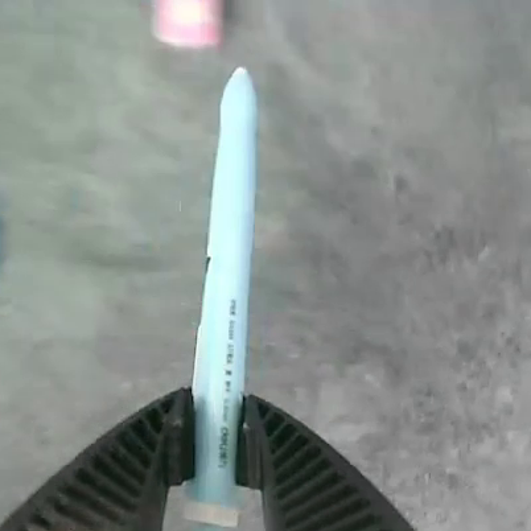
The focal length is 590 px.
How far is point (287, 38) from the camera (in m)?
0.212
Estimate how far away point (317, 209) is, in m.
0.223
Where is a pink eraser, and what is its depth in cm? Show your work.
Pixel: (184, 23)
Opposite edges: (153, 23), (221, 23)
Span in the image = 221 - 153 = 68 px
Physical span ≈ 2.3 cm
Depth = focal length × physical span / span in the image = 590 × 2.3 / 68 = 20.0 cm
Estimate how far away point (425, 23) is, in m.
0.218
